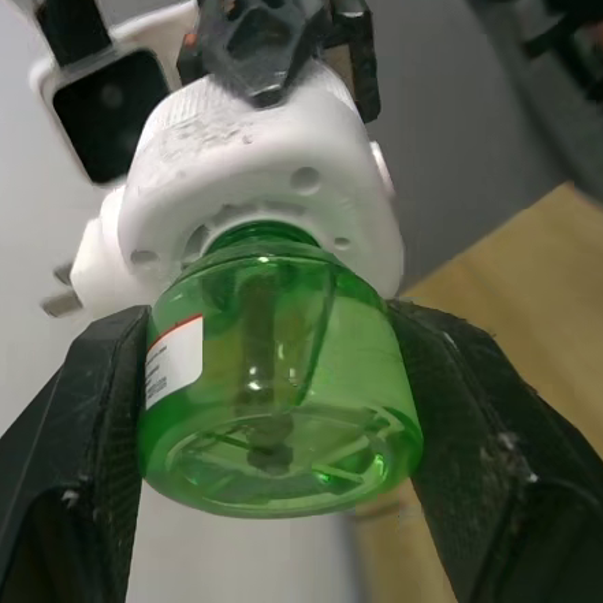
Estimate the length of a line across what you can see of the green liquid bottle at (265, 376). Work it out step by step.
True span ≈ 3.7 cm
Endpoints: (145, 376), (406, 376)
Apparent span = 406 − 145 = 261 px
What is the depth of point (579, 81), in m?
0.775
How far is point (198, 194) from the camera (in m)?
0.096
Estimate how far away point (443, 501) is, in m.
0.074
